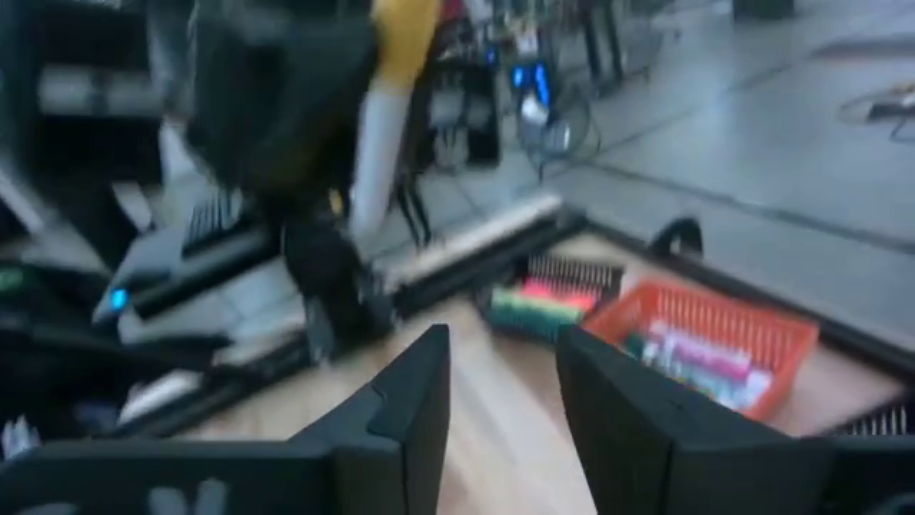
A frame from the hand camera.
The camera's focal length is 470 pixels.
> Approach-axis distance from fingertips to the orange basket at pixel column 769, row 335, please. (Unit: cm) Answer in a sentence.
Looking down the gripper's axis, the fingertips are behind the orange basket at pixel column 769, row 335 by 23.0 cm.
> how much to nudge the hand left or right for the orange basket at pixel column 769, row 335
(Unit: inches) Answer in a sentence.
The side offset from the fingertips to the orange basket at pixel column 769, row 335 works out to 9.4 in to the right.
